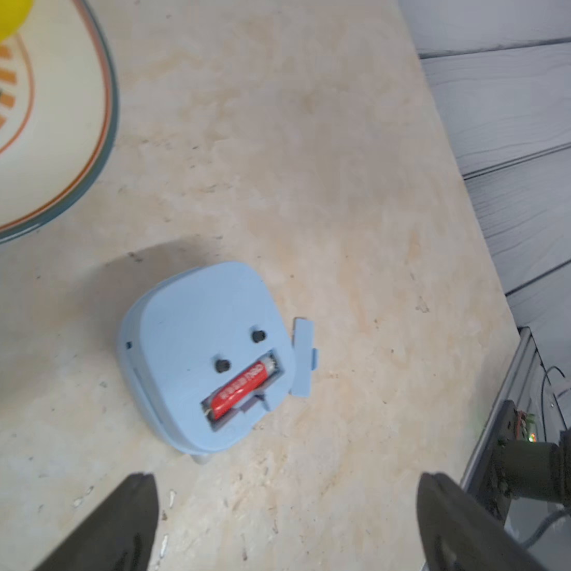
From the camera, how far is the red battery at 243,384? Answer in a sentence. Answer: Looking through the camera, the red battery at 243,384 is about 19.8cm away.
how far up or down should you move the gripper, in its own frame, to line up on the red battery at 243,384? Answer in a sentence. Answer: The up/down move of the end effector in its own frame that lines it up with the red battery at 243,384 is 4.8cm down.
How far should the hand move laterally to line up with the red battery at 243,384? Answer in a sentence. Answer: The side offset from the fingertips to the red battery at 243,384 works out to 1.9cm left.
